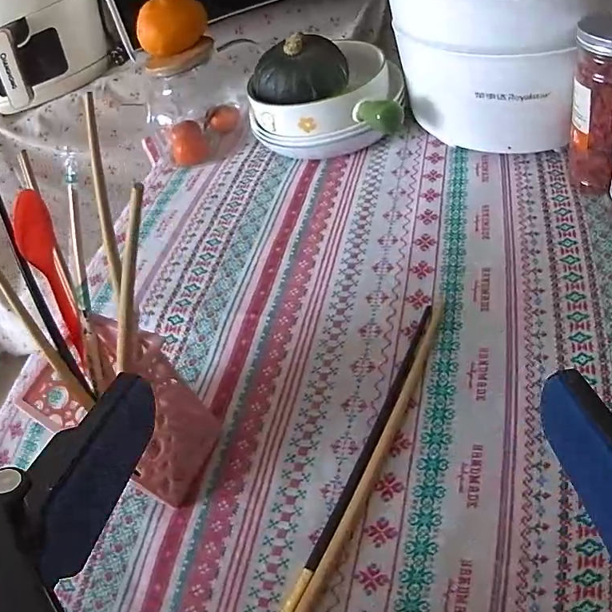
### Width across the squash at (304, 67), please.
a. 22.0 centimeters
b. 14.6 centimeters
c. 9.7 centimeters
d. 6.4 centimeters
c.

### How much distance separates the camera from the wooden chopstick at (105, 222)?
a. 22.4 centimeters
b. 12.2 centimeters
a.

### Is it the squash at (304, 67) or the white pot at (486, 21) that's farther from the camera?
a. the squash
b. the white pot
a.

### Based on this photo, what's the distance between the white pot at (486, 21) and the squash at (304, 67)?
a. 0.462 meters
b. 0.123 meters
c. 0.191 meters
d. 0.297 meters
c.

